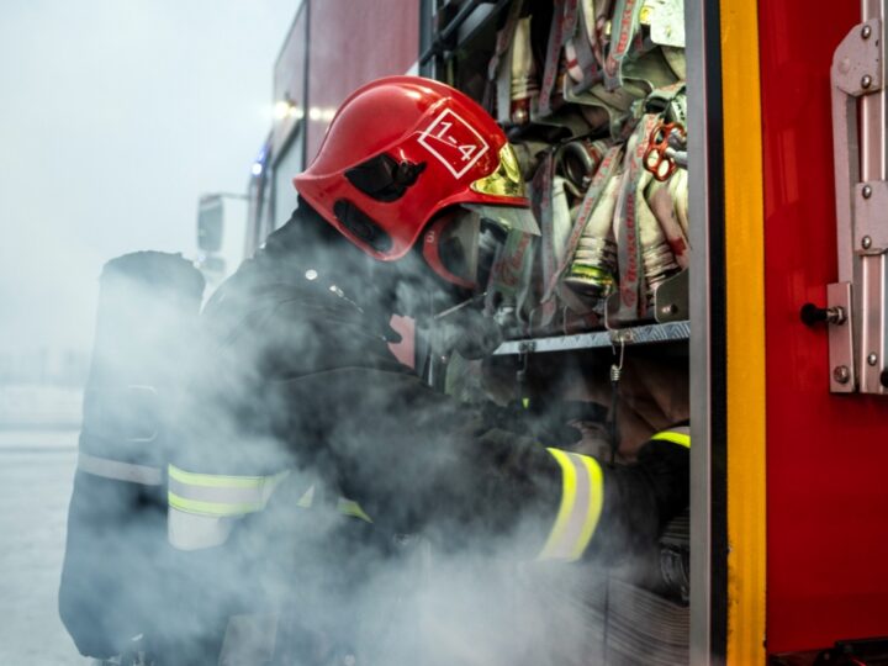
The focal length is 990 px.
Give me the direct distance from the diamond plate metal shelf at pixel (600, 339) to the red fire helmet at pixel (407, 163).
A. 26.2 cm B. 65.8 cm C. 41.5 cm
C.

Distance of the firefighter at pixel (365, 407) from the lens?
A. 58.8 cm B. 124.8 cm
B.

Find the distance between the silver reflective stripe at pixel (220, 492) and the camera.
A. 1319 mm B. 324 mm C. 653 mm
A.

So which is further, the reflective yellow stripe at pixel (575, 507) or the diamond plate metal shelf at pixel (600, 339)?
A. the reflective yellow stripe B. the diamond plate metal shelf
B.

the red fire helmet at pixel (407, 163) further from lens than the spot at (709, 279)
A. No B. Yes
B.

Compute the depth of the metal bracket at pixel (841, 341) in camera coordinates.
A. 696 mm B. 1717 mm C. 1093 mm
C.

